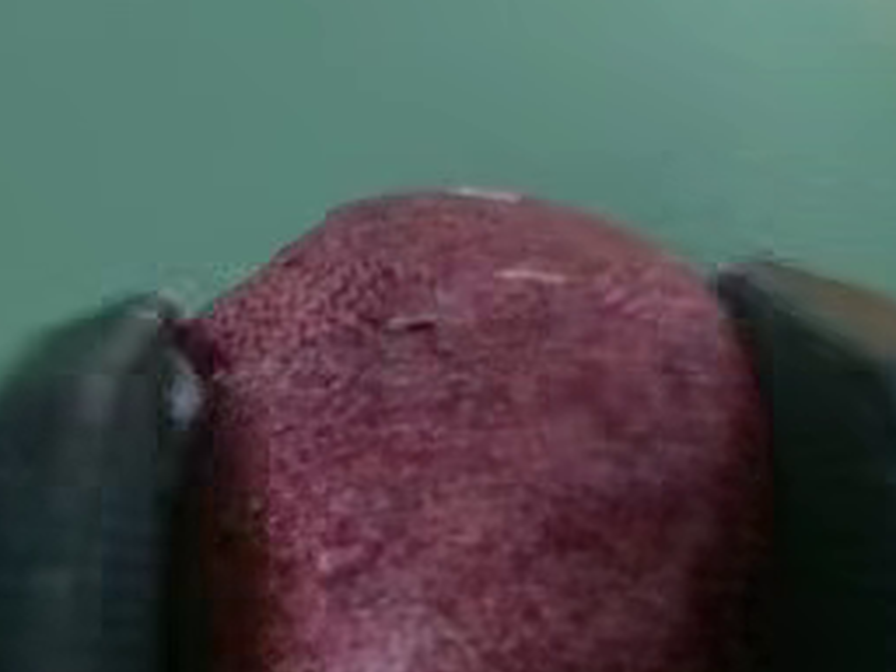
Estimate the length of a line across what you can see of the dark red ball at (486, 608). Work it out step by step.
Physical size: about 3.5 cm
Edge pixels: (188, 595), (751, 621)
Size in the image = sqrt((751 - 188)^2 + (621 - 595)^2) = 564 px
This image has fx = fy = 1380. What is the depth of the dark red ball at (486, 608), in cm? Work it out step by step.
Distance = focal length * physical size / size in the image = 1380 * 3.5 / 564 = 8.6 cm
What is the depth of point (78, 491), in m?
0.072
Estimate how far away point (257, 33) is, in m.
0.183
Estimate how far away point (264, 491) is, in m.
0.086
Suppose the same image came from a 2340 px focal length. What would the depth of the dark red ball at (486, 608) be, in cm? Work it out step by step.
Distance = focal length * physical size / size in the image = 2340 * 3.5 / 564 = 14.5 cm
